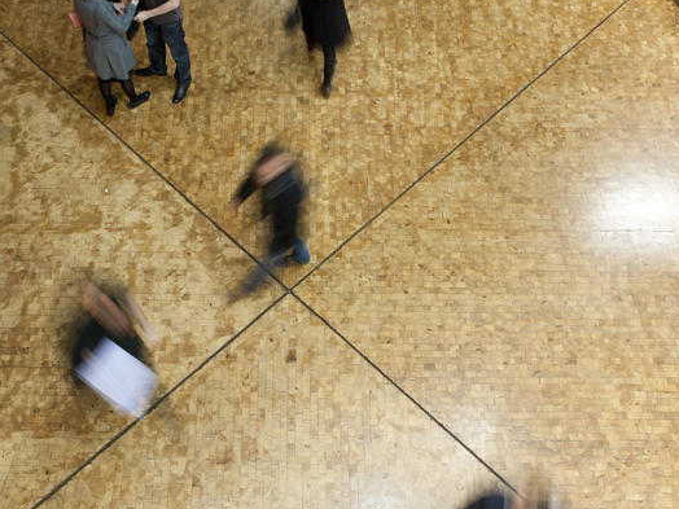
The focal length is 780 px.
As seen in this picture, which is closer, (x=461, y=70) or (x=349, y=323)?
(x=349, y=323)

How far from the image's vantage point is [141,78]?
661 centimetres

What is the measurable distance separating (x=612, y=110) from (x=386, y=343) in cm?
291

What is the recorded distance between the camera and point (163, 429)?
16.7ft

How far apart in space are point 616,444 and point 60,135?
15.6 feet

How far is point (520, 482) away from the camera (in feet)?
16.6

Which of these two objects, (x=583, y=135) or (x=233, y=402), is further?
(x=583, y=135)

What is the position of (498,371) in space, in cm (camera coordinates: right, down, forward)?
(108, 80, 542)

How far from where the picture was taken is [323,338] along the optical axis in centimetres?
546

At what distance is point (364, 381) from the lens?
5316 mm

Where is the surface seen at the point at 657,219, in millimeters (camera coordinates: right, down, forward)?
(2418, -267, 6126)

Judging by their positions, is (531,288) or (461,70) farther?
(461,70)

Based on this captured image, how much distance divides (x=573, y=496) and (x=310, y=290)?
2.19 meters

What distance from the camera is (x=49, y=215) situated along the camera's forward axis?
230 inches

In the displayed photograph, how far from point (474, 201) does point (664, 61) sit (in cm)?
233

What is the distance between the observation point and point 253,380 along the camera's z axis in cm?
528

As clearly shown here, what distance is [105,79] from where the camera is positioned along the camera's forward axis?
5.93 meters

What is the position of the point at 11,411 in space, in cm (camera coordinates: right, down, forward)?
(-218, 104, 507)

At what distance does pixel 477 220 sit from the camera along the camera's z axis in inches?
237

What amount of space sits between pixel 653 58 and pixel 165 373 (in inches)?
195

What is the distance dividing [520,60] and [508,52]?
127mm
